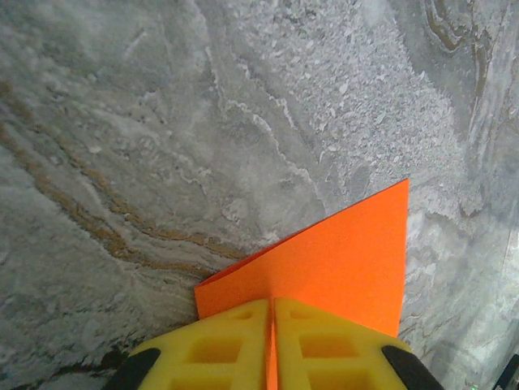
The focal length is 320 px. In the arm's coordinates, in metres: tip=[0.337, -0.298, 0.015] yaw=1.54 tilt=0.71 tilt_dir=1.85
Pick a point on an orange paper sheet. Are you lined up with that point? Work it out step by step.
Orange paper sheet: pixel (341, 266)
Spot straight below the gripper: (266, 314)
Offset right in the image ~ 0.033 m
Offset up in the image ~ 0.005 m
Image right, in the arm's axes = (cos(yaw), sin(yaw)) = (cos(1.54), sin(1.54)) = (0.031, 1.000)
Image up, in the arm's axes = (-sin(yaw), cos(yaw)) = (-1.000, 0.031)
Move = offset right * image right + offset up * image up = 0.033 * (0.031, 1.000) + 0.005 * (-1.000, 0.031) = (-0.004, 0.033) m
Goal = tip + move = (0.337, -0.298) + (-0.004, 0.033) = (0.333, -0.265) m
Distance to move = sqrt((-0.004)**2 + 0.033**2) = 0.033 m
Lined up (within 0.02 m)? 0.033 >= 0.02, so no
